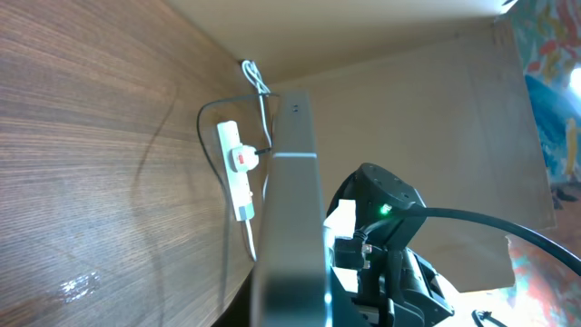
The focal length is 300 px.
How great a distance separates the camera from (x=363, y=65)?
0.948 metres

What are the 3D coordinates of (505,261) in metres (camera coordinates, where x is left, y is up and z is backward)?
(-0.644, -0.292, -0.878)

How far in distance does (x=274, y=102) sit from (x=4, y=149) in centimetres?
82.0

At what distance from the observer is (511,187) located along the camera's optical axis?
859 millimetres

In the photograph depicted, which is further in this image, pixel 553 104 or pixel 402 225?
pixel 553 104

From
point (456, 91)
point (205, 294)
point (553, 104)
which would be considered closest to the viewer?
point (205, 294)

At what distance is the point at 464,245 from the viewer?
897 mm

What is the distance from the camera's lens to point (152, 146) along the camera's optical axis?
1.262ft

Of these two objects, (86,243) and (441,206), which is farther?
(441,206)

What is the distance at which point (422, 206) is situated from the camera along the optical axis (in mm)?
246

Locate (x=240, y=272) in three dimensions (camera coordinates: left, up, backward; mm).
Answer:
(99, -207, -563)

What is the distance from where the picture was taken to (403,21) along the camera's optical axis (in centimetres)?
74.8

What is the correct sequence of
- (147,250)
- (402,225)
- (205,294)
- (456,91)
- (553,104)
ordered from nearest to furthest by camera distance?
(205,294) → (402,225) → (147,250) → (456,91) → (553,104)

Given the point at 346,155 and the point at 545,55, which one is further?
the point at 545,55

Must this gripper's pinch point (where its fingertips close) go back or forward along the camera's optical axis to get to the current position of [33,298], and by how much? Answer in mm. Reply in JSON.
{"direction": "forward", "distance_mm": 126}

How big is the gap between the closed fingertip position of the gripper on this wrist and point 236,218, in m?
0.515

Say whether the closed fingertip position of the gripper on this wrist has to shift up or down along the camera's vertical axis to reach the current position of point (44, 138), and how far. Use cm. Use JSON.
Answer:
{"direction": "up", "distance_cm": 5.6}

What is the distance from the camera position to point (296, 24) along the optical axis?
25.86 inches

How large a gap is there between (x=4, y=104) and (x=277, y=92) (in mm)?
820

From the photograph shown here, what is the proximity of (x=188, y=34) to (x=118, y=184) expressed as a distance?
13.38 inches

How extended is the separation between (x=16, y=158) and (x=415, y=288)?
348 millimetres

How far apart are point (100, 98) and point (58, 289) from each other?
0.629ft

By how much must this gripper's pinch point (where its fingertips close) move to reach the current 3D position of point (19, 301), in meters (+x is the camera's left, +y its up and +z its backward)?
(0.197, -0.066, -0.117)

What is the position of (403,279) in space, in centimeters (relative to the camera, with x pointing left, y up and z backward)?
(-10.3, -10.5, -26.8)

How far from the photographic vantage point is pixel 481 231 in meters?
0.886

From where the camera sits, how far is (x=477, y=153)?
2.872 ft

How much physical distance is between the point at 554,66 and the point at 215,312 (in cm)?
293.7
